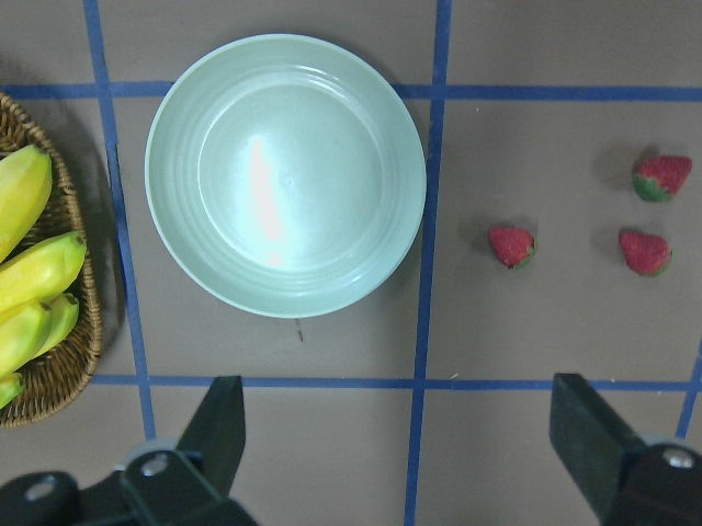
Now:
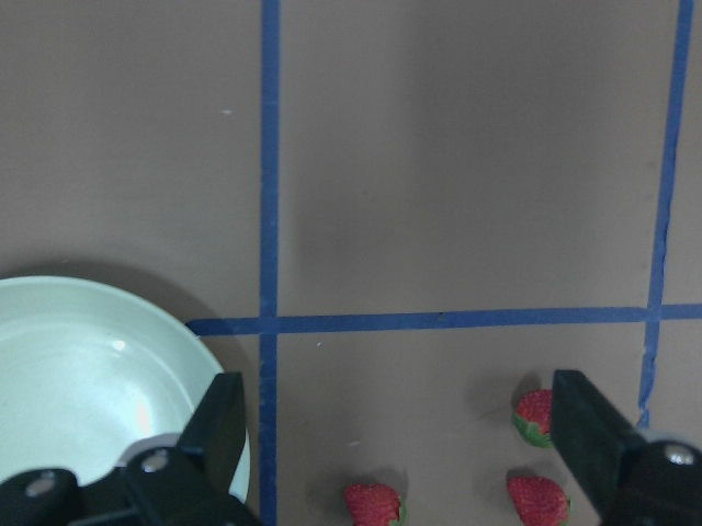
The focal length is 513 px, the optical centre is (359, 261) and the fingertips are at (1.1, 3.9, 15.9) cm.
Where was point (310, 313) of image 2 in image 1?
[472, 83]
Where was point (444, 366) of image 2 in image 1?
[578, 135]
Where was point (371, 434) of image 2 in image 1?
[512, 189]
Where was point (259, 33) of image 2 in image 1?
out of view
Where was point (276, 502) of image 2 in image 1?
[435, 236]
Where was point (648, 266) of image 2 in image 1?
out of view
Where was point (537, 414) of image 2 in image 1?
[657, 171]
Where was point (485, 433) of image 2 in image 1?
[606, 194]
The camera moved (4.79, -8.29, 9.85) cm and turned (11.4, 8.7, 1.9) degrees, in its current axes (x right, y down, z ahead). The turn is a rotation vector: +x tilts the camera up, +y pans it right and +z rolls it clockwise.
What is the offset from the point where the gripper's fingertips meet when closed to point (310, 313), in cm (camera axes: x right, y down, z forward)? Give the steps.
Same point in image 1: (472, 83)
Lens distortion: small
Corrected for the turn = (472, 83) rotated by (-11.4, -8.7, -1.9) degrees = (385, 192)
Shift in y = 192 - 313 = -121 px
Pixels from centre = 192 - 261 = -69 px
Depth = (focal length * move down - pixels from centre * move ahead) / shift = (513 * (-8.29) - (-69) * 9.85) / (-121) = (-4252.77 - (-679.65)) / (-121) = -3573.12 / (-121) = 29.5 cm
Right of the camera = (x - centre x) * depth / focal length = (310 - 359) * 29.5 / 513 = -2.8 cm
Down from the camera = (y - centre y) * depth / focal length = (313 - 261) * 29.5 / 513 = 3.0 cm
Offset = (right, down, depth) - fingertips = (-2.8, 3.0, 29.5) - (1.1, 3.9, 15.9) = (-3.9, -0.9, 13.6) cm
Would closing now pinch that exact spot? no
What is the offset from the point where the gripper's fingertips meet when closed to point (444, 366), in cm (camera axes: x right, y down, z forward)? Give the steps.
Same point in image 1: (578, 135)
Lens distortion: small
Corrected for the turn = (578, 135) rotated by (-11.4, -8.7, -1.9) degrees = (484, 238)
Shift in y = 238 - 366 = -128 px
Pixels from centre = 238 - 261 = -23 px
Depth = (focal length * move down - pixels from centre * move ahead) / shift = (513 * (-8.29) - (-23) * 9.85) / (-128) = (-4252.77 - (-226.55)) / (-128) = -4026.22 / (-128) = 31.5 cm
Right of the camera = (x - centre x) * depth / focal length = (444 - 359) * 31.5 / 513 = 5.2 cm
Down from the camera = (y - centre y) * depth / focal length = (366 - 261) * 31.5 / 513 = 6.4 cm
Offset = (right, down, depth) - fingertips = (5.2, 6.4, 31.5) - (1.1, 3.9, 15.9) = (4.1, 2.5, 15.6) cm
Would closing now pinch that exact spot? no
